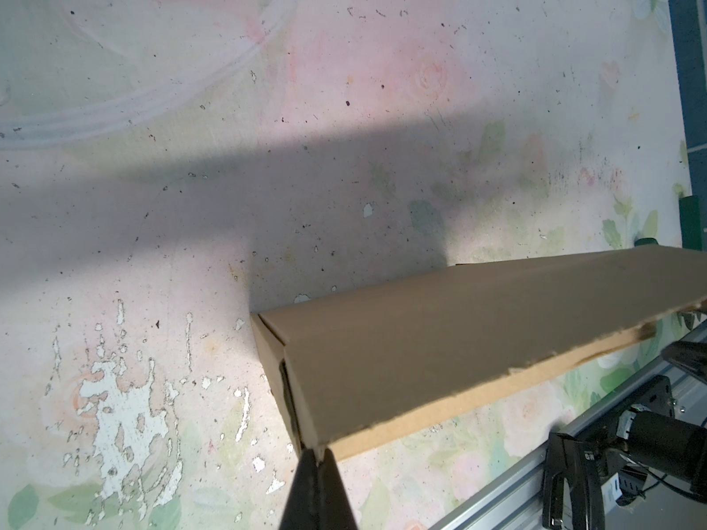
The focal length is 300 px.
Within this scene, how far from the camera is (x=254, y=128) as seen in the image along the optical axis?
238 mm

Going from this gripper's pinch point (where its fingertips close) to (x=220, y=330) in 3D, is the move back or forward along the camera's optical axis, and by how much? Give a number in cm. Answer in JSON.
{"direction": "forward", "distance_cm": 13.0}

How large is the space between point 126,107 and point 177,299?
0.131 meters

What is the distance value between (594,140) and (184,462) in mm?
558

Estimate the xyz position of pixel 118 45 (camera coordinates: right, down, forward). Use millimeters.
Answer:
(-164, -143, 199)

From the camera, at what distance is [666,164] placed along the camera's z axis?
501mm

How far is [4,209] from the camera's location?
0.164m

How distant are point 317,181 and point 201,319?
142mm

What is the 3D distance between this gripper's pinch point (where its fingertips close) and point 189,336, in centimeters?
16.4

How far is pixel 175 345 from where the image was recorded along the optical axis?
0.668 feet

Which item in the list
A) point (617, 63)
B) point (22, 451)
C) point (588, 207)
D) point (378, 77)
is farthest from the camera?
point (617, 63)

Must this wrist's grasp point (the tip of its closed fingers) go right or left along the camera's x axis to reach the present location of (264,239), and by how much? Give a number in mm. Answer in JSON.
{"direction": "left", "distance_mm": 60}

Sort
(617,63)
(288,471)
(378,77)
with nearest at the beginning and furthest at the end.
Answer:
(288,471)
(378,77)
(617,63)

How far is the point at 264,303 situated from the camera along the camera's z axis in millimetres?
235

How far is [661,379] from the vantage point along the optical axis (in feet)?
1.559

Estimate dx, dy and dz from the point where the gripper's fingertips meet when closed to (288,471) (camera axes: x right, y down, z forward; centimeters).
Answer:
(-4.2, 10.6, 14.8)

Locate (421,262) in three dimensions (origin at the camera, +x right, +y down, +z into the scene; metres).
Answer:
(0.064, 0.000, 0.305)

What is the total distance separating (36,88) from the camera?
0.577ft

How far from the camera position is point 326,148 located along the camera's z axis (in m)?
0.265

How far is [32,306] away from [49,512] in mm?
132

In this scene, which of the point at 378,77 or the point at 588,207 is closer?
the point at 378,77

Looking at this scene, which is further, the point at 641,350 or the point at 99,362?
the point at 641,350

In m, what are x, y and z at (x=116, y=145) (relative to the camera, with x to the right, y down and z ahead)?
(-0.166, -0.079, 0.194)

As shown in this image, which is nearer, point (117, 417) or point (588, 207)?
point (117, 417)

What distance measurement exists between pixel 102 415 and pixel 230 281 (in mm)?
124

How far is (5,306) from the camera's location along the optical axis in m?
0.161

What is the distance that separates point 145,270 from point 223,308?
0.060 meters
